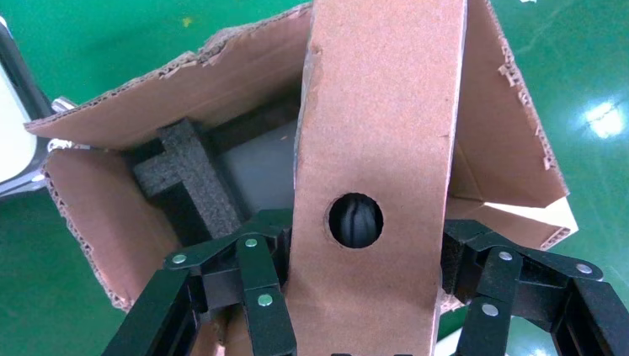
(1) Guess how far point [174, 173] is from the lens. Give it in m. Just the number.
Solution: 0.438
(2) Estimate the true distance between point [616, 258] and point [174, 173]. Give it in m. Just the number.
Solution: 0.713
(3) Find the depth of point [210, 151]. Give it in m. Just the number.
Solution: 0.481
(4) Let me check the distance from point [202, 102] to point [29, 5]. Give it in m. Just the number.
Solution: 0.286
(5) What's the depth to point [616, 258]? Give it in m. Just the number.
Solution: 0.595
